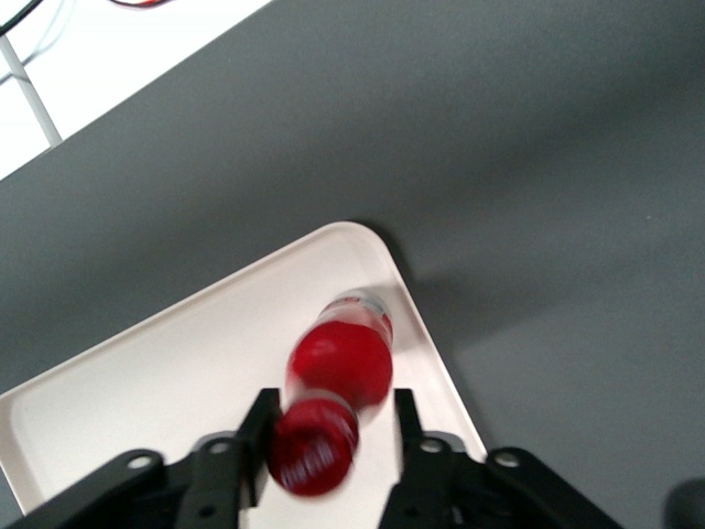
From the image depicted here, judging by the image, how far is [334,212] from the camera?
310 mm

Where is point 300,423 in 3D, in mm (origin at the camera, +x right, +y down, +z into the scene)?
(-17, 47, 124)

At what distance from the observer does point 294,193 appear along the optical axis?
31.4 centimetres

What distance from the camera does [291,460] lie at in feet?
0.400

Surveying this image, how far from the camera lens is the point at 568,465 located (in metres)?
0.292

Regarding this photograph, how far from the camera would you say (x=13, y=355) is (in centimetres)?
35.9

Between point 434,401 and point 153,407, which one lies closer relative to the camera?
point 434,401

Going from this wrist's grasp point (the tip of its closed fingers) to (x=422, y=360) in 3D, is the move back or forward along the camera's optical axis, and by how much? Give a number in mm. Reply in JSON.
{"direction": "forward", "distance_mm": 149}

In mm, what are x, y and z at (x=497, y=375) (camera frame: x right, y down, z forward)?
(98, 77, 297)

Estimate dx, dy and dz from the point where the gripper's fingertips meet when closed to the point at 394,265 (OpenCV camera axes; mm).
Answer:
(36, -53, 145)

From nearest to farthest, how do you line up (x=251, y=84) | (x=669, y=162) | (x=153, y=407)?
(x=669, y=162) → (x=251, y=84) → (x=153, y=407)

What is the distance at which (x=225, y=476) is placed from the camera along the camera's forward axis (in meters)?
0.101

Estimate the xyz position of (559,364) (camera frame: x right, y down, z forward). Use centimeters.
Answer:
(13.9, 6.8, 29.0)

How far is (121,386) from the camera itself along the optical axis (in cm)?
34.4

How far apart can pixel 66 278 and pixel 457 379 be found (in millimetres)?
323

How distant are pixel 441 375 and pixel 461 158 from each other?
0.154 metres

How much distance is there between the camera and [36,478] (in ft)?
1.185

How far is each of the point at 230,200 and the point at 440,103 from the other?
169 millimetres

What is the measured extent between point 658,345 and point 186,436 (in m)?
0.352

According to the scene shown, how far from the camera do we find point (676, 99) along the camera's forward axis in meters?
0.271

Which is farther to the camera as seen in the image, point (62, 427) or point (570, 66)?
point (62, 427)

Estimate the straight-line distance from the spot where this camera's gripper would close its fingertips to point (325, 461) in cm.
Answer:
3.5

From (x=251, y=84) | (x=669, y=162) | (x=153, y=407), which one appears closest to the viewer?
(x=669, y=162)

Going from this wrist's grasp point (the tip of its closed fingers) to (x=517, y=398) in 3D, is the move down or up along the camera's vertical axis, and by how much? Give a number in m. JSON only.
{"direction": "down", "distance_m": 0.040}

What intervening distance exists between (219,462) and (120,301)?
0.934 feet

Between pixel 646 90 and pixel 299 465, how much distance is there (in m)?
0.308
